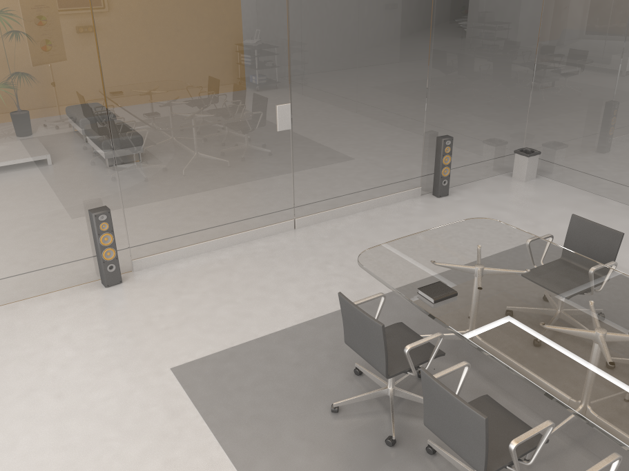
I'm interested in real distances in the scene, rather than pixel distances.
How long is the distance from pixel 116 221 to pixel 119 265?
429mm

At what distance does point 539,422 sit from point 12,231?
4152mm

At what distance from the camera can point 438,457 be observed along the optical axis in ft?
11.5

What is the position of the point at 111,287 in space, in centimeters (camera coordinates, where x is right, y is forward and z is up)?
(-178, 533, -45)

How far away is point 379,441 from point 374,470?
0.76 feet

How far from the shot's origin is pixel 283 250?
5.94 m

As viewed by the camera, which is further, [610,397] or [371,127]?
[371,127]

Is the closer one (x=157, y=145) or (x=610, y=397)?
(x=610, y=397)

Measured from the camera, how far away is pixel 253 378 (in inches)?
164

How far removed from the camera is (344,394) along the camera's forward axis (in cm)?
400

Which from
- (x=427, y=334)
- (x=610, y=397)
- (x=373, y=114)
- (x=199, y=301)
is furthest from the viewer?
(x=373, y=114)

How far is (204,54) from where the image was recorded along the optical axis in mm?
5221

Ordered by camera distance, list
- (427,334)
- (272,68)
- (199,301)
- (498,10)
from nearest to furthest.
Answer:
(427,334), (199,301), (272,68), (498,10)

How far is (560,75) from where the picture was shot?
23.6ft

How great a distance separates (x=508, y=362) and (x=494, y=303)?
0.57 meters

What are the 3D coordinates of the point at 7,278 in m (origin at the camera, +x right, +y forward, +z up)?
(-2.53, 5.02, -0.36)

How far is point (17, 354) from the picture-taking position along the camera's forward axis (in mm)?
4454

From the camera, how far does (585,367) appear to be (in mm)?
3078

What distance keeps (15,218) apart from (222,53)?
7.21ft

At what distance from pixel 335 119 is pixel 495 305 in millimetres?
3134

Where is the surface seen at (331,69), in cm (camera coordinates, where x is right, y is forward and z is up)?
(17, 595, 162)

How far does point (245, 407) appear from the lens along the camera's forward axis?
3.90m

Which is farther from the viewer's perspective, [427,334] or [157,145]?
[157,145]
